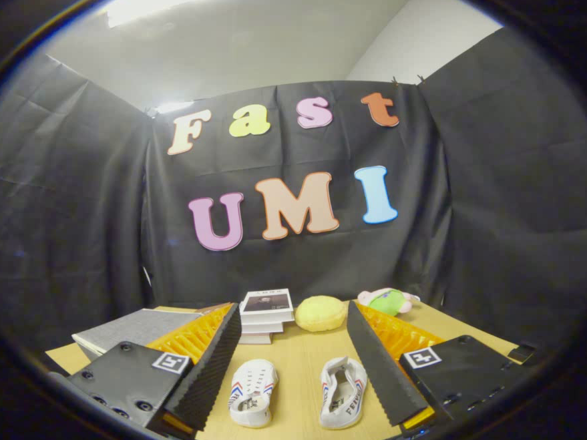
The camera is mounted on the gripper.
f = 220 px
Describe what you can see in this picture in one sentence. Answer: A two-jawed gripper reaches over a light wooden table holding a pair of white shoes, a stack of white boxes and some soft-looking toys, with colourful letters spelling 'Fast UMI' on a black curtain behind.
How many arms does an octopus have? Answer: An octopus has eight arms.
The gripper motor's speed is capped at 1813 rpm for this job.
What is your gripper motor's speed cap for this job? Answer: The gripper motor's speed is capped at 1813 rpm.
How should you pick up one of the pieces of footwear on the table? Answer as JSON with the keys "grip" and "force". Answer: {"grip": "close the jaws on both sides of the shoe near the heel", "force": "gentle, so the soft upper is not crushed"}
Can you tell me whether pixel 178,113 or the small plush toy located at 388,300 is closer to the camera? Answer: The small plush toy located at 388,300 is closest.
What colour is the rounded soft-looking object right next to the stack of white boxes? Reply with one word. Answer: Yellow
